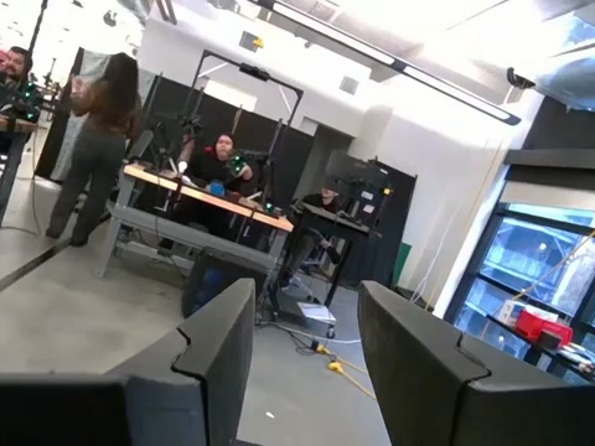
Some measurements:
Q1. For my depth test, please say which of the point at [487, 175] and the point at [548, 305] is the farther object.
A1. The point at [487, 175]

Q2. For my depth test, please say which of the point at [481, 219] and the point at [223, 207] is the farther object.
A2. The point at [481, 219]

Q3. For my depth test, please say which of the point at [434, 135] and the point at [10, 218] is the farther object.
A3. The point at [434, 135]

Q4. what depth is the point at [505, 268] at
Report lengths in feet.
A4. 15.6 ft

